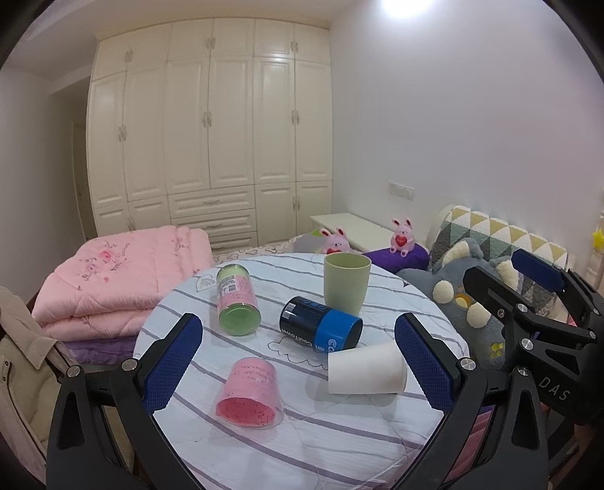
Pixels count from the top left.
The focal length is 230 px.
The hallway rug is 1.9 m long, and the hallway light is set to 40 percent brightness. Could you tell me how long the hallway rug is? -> The hallway rug is 1.9 m long.
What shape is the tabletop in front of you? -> Round
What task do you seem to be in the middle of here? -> I seem to be handling or sorting the cups and containers on the table.
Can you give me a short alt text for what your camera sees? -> Gripper over a bedroom table with cups
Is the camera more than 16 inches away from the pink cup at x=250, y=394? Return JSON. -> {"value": false}
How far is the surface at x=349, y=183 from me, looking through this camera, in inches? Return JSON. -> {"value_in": 78.5}
